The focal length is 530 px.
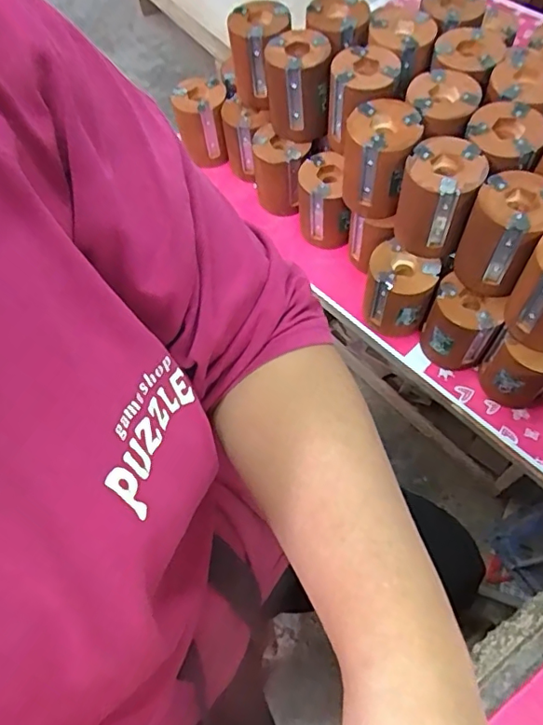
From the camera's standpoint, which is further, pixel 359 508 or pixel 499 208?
pixel 499 208

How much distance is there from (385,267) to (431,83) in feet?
0.686

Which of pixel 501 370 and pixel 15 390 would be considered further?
pixel 501 370

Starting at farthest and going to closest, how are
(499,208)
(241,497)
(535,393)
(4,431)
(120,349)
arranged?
(535,393) → (499,208) → (241,497) → (120,349) → (4,431)

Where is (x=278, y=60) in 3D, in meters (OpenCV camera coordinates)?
(0.008, -0.356, 0.625)

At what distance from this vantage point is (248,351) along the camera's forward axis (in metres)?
0.266

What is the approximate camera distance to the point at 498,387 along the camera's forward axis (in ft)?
1.998

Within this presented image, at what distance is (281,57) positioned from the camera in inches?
24.45

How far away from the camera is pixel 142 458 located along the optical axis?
0.679 feet

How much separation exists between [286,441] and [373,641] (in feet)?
0.284

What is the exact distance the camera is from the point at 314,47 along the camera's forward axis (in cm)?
63.3

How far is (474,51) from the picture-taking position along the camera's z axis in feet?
2.022

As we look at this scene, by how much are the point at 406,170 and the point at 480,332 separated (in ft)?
0.612

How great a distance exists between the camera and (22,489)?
0.576 feet

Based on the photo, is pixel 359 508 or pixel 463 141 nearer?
pixel 359 508

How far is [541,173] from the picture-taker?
0.536 metres

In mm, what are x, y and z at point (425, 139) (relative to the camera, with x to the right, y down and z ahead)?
(159, -231, 550)

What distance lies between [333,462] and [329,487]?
1.2 centimetres

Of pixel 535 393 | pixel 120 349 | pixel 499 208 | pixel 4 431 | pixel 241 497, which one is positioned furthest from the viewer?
pixel 535 393

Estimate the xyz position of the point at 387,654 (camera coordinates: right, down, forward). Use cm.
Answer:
(4.0, 10.0, 18.4)

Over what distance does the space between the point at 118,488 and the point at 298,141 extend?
0.611m

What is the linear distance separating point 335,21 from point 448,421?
2.392ft

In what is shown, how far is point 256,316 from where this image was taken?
0.865 ft
